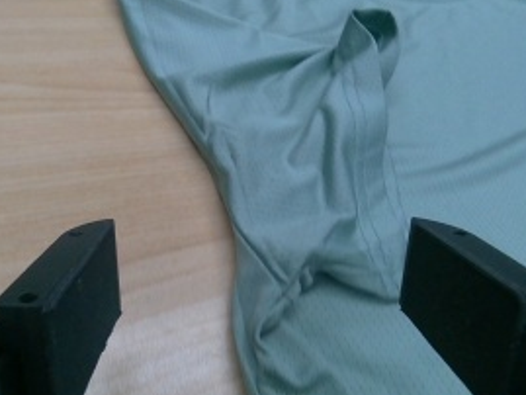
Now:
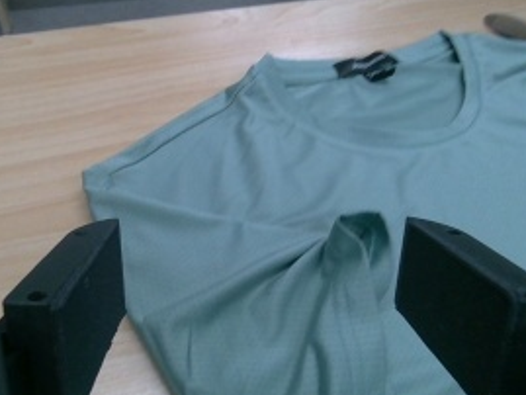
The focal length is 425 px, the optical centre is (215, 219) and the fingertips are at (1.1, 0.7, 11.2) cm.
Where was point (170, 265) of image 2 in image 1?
[192, 47]
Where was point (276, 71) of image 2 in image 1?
out of view
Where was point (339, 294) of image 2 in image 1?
[347, 74]
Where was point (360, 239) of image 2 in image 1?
[370, 33]
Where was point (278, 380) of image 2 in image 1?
[288, 137]
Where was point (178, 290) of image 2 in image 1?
[198, 62]
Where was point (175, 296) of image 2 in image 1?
[195, 65]
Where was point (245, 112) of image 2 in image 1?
out of view
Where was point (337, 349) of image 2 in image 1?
[343, 109]
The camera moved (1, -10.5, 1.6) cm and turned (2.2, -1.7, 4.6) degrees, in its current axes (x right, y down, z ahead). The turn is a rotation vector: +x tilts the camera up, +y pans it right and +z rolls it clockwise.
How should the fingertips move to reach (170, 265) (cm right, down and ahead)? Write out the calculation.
In image 1: (192, 47)
Lens distortion: small
Corrected for the turn = (192, 47) rotated by (-2.2, 1.7, -4.6) degrees = (192, 68)
Parallax in y = 68 - 265 = -197 px
Pixels from centre = 68 - 219 = -151 px
Depth = (focal length * move down - pixels from centre * move ahead) / parallax = (425 * (-10.5) - (-151) * 1.6) / (-197) = (-4462.5 - (-241.6)) / (-197) = -4220.9 / (-197) = 21.4 cm
Right of the camera = (x - centre x) * depth / focal length = (170 - 215) * 21.4 / 425 = -2.3 cm
Down from the camera = (y - centre y) * depth / focal length = (265 - 219) * 21.4 / 425 = 2.3 cm
From the fingertips = (right, down, depth) - fingertips = (-2.3, 2.3, 21.4) - (1.1, 0.7, 11.2) = (-3.4, 1.6, 10.2) cm
Between the fingers? no
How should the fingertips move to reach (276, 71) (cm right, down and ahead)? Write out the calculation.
In image 1: out of view, so can't triangulate
Depth by eye ~ 29.7 cm
Right of the camera = (x - centre x) * depth / focal length = (276 - 215) * 29.7 / 425 = 4.3 cm
Down from the camera = (y - centre y) * depth / focal length = (71 - 219) * 29.7 / 425 = -10.3 cm
From the fingertips = (right, down, depth) - fingertips = (4.3, -10.3, 29.7) - (1.1, 0.7, 11.2) = (3.2, -11.0, 18.5) cm
Between the fingers? no
